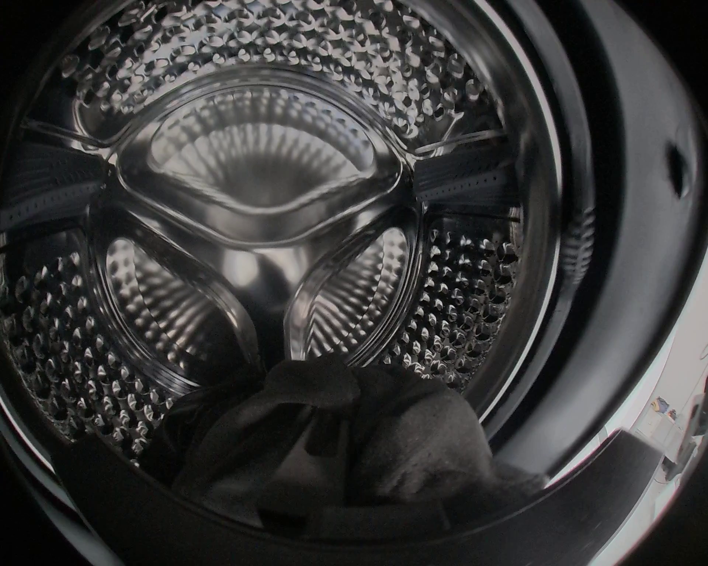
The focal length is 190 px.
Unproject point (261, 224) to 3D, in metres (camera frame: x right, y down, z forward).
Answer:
(-0.097, -0.061, 0.187)

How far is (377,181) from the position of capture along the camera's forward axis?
0.247m

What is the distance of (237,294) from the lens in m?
0.194

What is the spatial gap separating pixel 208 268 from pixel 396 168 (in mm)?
280

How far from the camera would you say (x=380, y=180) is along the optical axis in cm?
24.8

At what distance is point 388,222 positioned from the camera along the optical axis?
271 mm

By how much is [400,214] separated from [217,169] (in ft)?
0.816

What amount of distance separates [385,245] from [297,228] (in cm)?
13.2

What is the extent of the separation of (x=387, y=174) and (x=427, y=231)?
0.364 ft

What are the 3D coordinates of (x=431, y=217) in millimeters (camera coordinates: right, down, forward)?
(125, -104, 283)

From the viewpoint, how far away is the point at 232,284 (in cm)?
19.0

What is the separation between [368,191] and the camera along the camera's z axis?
243 millimetres

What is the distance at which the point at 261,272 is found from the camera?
7.87 inches

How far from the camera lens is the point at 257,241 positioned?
0.189m
